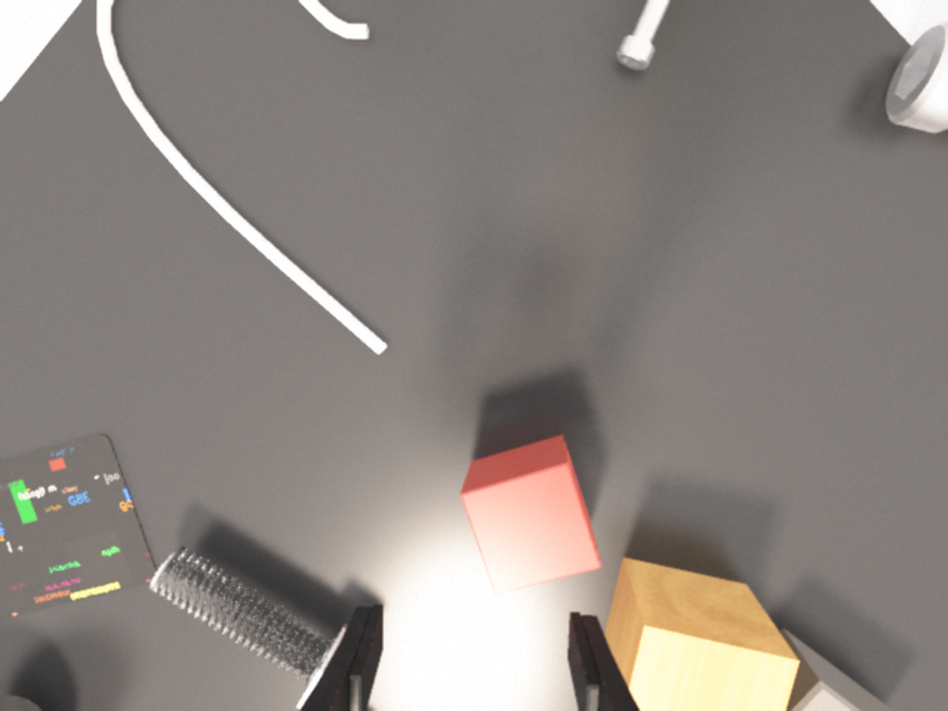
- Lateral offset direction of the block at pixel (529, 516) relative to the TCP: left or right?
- right
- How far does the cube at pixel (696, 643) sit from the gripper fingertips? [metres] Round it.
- 0.06 m
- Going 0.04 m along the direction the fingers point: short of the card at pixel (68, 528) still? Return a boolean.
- true
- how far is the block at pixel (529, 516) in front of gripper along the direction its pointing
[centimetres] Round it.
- 4 cm
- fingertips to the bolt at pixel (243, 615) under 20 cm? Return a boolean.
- true
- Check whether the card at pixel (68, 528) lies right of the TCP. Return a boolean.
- false
